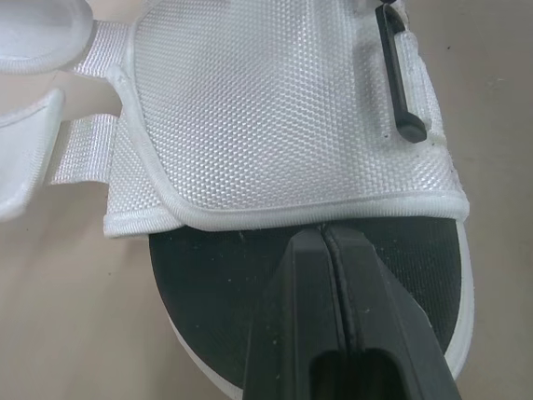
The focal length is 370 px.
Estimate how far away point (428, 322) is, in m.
0.07
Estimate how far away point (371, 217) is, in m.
0.10
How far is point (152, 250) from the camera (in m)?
0.12
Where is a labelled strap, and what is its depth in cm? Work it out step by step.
Pixel: (107, 48)
Edge pixels: (88, 77), (118, 22)
Apparent span = √((118 - 88)² + (77 - 22)²) = 63 px
Physical span ≈ 2.5 cm
Distance = focal length × physical span / apparent span = 370 × 2.5 / 63 = 14.7 cm
